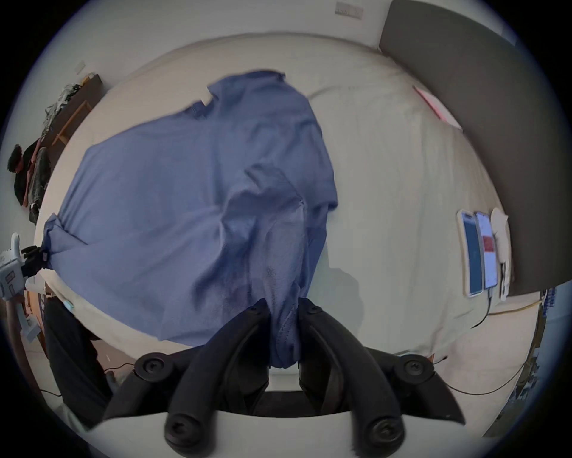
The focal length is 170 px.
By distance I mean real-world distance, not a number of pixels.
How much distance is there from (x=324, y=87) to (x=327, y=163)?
0.789 ft

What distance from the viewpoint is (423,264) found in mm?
178

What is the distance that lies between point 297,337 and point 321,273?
97mm

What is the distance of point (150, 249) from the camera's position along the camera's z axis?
17.3 centimetres

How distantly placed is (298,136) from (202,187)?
0.489 feet

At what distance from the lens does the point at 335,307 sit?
16.3 centimetres

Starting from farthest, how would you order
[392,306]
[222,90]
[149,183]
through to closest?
[222,90] > [149,183] > [392,306]

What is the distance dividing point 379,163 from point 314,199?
127mm

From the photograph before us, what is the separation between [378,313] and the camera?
0.529ft

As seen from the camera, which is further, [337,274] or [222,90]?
[222,90]

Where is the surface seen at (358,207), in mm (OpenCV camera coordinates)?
(89, -26, 195)

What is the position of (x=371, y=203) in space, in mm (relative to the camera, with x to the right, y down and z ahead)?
(110, -33, 198)

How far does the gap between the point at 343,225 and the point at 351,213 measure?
0.02 metres

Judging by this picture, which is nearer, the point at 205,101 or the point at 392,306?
the point at 392,306

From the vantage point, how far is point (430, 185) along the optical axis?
21.3cm

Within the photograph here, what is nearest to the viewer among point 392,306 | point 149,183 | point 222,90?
point 392,306

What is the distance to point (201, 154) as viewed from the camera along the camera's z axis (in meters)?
0.21

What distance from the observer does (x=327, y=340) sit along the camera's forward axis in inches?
2.45

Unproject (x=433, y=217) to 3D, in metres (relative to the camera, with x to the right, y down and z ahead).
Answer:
(0.227, -0.018, 0.196)

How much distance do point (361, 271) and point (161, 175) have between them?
30.4 cm

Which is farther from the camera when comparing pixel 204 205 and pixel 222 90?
pixel 222 90

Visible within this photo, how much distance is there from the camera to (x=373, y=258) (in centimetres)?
17.8

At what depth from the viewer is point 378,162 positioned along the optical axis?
219mm
